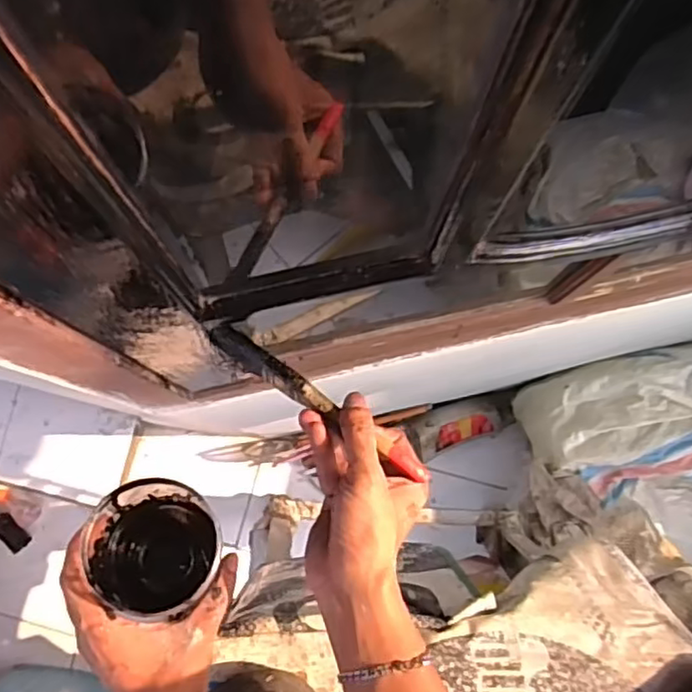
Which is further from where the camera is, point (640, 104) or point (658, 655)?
point (640, 104)

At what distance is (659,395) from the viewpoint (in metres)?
1.219

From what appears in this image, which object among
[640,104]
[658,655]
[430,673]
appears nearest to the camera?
[430,673]

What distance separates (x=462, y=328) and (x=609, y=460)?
2.516ft

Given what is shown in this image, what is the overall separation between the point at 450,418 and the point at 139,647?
3.711ft

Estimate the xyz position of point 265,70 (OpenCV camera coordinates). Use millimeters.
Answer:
(-55, -178, 437)

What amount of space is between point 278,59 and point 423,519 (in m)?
1.019

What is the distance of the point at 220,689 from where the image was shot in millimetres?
467

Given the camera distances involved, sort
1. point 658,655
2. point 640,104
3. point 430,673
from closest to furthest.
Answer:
point 430,673, point 658,655, point 640,104

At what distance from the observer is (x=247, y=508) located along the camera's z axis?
1507mm

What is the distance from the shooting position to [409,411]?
1.466 meters

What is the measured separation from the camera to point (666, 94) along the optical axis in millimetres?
1372

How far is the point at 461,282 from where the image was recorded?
138.5 centimetres

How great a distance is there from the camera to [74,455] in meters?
1.515

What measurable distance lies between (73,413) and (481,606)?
4.172 feet

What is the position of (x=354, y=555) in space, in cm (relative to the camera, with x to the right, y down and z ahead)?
(0.4, 12.6, 37.1)

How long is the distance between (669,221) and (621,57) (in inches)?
43.71

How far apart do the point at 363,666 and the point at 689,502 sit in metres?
1.015

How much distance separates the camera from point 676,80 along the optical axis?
4.432 feet

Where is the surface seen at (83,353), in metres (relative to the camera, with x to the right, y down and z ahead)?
(-0.156, 0.006, 0.372)

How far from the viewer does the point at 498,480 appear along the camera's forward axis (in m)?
1.509
